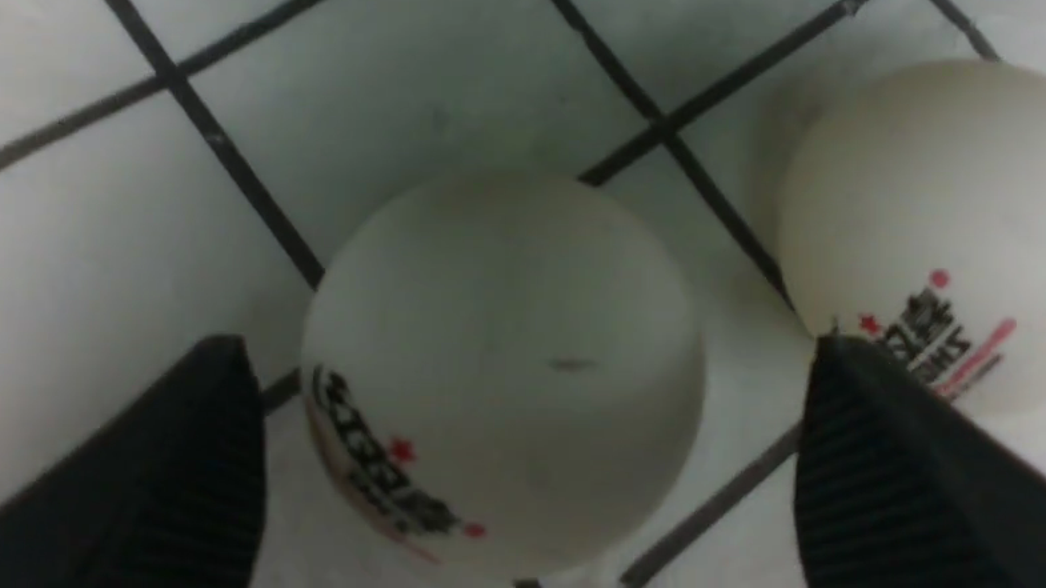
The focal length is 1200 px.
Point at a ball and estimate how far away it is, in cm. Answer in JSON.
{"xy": [501, 332], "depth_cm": 10.4}
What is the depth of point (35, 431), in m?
0.130
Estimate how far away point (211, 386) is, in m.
0.101
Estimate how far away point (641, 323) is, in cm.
11.0
